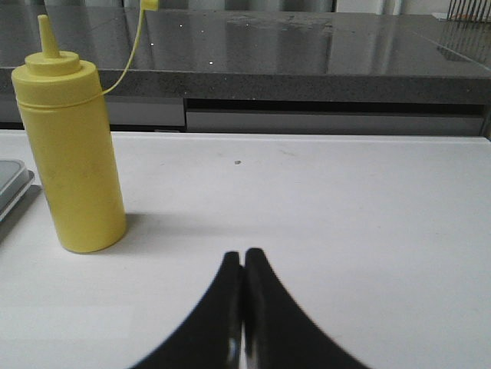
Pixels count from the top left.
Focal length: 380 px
how far up or down should you move the gripper, in its own frame, to line up on the bottle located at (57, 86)? A rough figure will do.

Offset is 35 millimeters up.

Quick one: lateral offset from the jaws to the bottle? A rough figure will do.

For the bottle: 136 millimeters to the left.

Robot self-check: advance 80 millimeters in gripper direction; still short of the bottle? (yes/no)

yes

